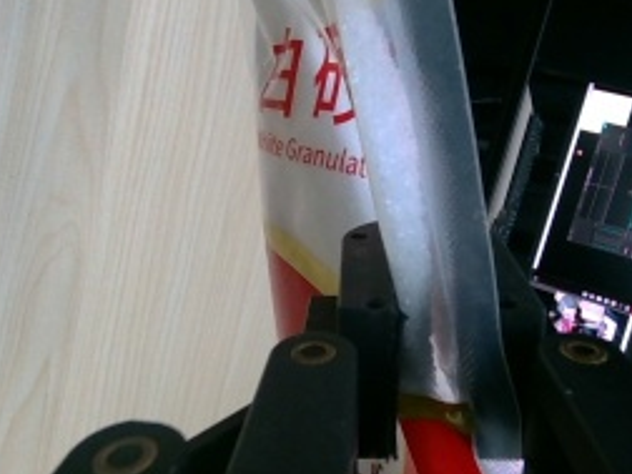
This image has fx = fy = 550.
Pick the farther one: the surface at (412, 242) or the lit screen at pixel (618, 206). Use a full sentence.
From the camera's viewpoint, the farther of the surface at (412, 242) and the lit screen at pixel (618, 206) is the lit screen at pixel (618, 206).
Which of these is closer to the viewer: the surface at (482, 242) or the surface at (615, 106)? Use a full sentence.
Between the surface at (482, 242) and the surface at (615, 106), the one that comes first in depth is the surface at (482, 242).
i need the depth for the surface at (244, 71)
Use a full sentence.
The depth at the surface at (244, 71) is 42.1 cm.
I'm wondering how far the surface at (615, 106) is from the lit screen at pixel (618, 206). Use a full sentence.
The lit screen at pixel (618, 206) and the surface at (615, 106) are 27.6 cm apart.
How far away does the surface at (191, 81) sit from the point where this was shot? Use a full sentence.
The z-distance from the camera to the surface at (191, 81) is 37.2 cm.
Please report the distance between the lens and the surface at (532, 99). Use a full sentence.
The surface at (532, 99) has a depth from the camera of 151.2 cm.
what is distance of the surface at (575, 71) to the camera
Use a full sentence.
The distance between the lens and the surface at (575, 71) is 144.2 cm.
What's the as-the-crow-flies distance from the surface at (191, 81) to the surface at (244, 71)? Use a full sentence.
From the surface at (191, 81) to the surface at (244, 71) it is 6.1 cm.
